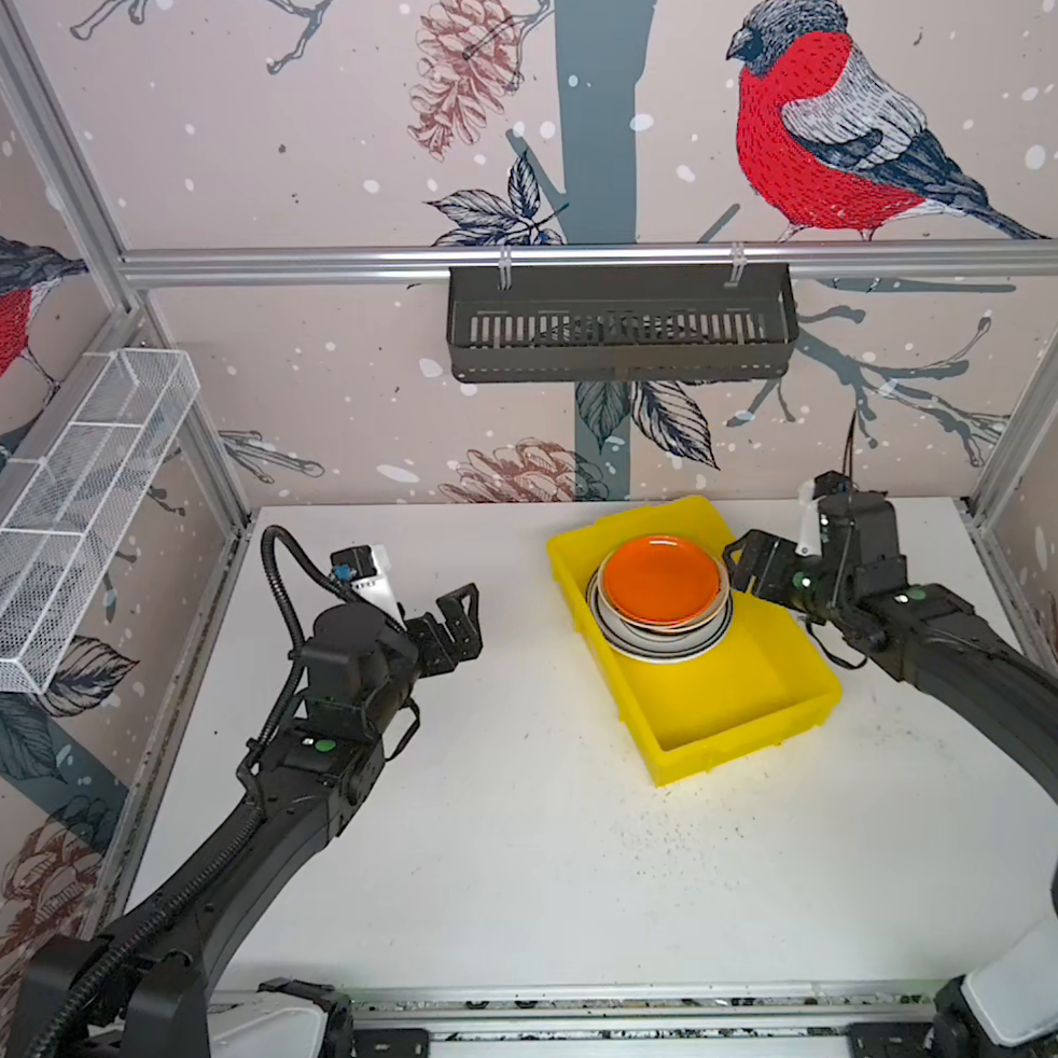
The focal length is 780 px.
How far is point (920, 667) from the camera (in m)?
0.62
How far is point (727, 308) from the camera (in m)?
0.98
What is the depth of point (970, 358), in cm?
109.6
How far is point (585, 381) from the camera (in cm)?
114.3
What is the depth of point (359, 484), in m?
1.26
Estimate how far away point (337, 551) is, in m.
0.72
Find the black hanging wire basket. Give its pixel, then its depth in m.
(512, 324), 0.969 m
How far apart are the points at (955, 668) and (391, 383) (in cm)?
83.8
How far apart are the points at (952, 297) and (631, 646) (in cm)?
62.1
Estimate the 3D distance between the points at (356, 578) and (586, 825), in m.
0.41
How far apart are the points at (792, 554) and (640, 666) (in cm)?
28.9
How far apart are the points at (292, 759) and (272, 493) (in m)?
0.76
